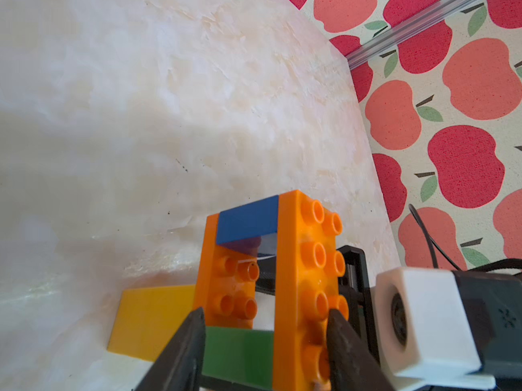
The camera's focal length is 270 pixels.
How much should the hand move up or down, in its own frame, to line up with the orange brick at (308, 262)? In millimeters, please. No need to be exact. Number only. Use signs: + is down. -24
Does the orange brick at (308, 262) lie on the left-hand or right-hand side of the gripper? right
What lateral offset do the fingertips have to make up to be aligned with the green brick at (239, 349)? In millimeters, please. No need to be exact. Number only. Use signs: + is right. -8
